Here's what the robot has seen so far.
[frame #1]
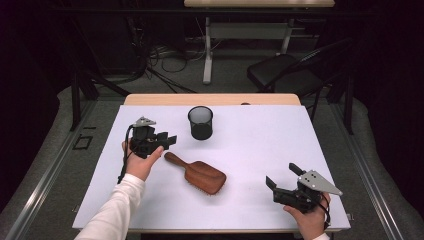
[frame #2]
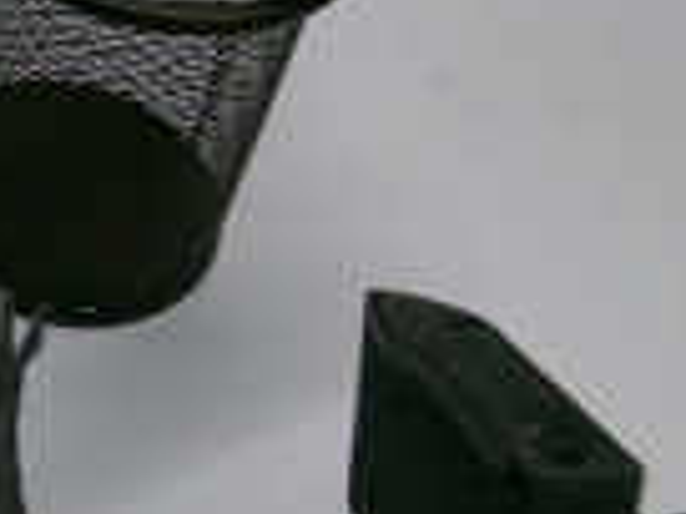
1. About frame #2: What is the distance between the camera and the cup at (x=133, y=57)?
202 mm
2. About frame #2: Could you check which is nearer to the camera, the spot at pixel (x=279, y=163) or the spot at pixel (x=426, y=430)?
the spot at pixel (x=426, y=430)
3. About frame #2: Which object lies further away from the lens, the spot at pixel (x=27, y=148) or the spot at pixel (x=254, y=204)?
the spot at pixel (x=254, y=204)
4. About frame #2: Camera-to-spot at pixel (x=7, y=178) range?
231 mm
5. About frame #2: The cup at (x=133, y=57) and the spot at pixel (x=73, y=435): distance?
90 mm
